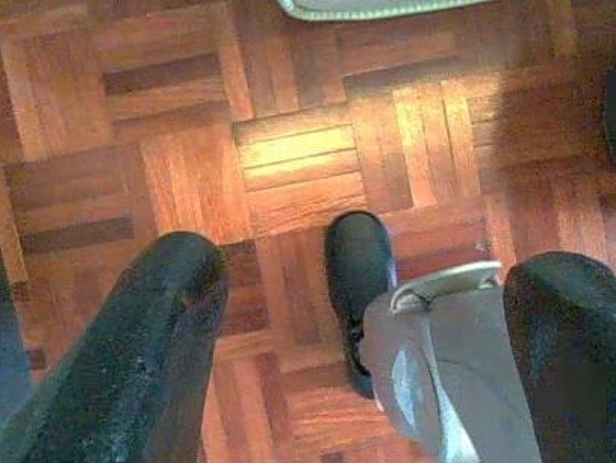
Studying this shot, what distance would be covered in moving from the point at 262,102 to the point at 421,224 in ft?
0.696

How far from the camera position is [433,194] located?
65.4cm

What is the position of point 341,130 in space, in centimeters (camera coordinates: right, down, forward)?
(3.4, -10.6, 64.8)

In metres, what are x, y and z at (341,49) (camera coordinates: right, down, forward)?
(0.034, -0.190, 0.641)

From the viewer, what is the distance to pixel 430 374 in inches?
12.46

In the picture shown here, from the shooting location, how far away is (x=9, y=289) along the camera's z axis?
66.0cm

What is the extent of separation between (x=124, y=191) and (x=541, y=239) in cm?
44.9

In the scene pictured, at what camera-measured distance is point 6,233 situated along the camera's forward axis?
2.161 ft

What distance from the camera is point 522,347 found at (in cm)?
9.9

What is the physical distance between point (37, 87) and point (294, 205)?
0.968 ft

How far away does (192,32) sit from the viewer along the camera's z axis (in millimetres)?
639

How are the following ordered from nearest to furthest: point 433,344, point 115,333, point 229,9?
point 115,333, point 433,344, point 229,9

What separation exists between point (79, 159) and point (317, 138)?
0.252 metres

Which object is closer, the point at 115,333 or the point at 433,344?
the point at 115,333

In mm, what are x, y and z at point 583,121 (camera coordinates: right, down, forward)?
(292, -117, 648)

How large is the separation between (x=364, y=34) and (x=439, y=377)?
436 millimetres

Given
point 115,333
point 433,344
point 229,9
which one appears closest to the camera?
point 115,333

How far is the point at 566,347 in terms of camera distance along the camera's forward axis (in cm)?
8.1

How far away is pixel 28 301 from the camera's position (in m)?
0.665

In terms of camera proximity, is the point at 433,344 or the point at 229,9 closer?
the point at 433,344

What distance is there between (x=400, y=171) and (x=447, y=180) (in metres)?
0.051

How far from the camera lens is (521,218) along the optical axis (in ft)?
2.154

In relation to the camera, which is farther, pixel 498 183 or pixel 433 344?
pixel 498 183
